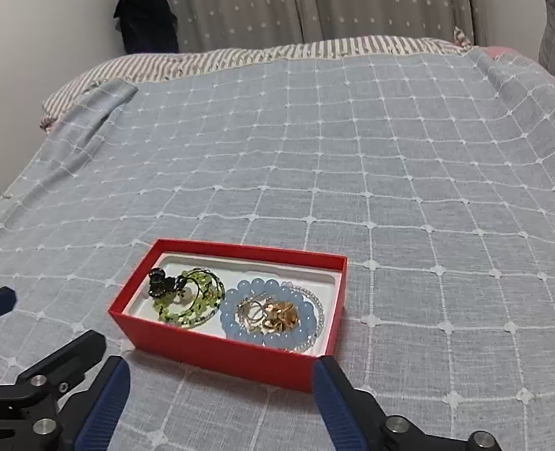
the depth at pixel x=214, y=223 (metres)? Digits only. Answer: 0.406
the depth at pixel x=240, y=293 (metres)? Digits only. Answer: 0.249
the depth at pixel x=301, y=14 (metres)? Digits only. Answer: 1.927
